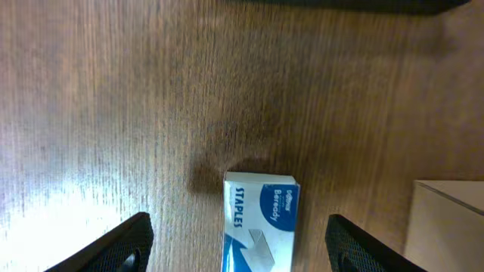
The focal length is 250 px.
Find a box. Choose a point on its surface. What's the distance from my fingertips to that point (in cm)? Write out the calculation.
Where the fingertips would meet: at (239, 225), depth ~ 9.5 cm
Box: at (261, 195), depth ~ 10.0 cm
Forward = object depth - fingertip depth = 10.0 - 9.5 = 0.5 cm
Right of the fingertips ~ 0.9 cm
Down from the fingertips ~ -1.0 cm
Total distance = sqrt(forward**2 + right**2 + down**2) = sqrt(0.5**2 + 0.9**2 + (-1.0)**2) = 1.4 cm
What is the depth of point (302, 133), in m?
0.111
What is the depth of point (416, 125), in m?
0.110
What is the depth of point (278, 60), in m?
0.105
